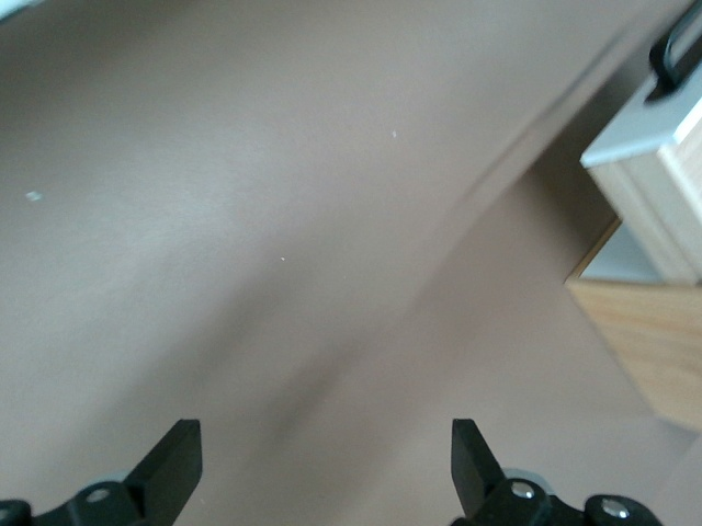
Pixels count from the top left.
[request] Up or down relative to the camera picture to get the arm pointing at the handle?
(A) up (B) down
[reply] A
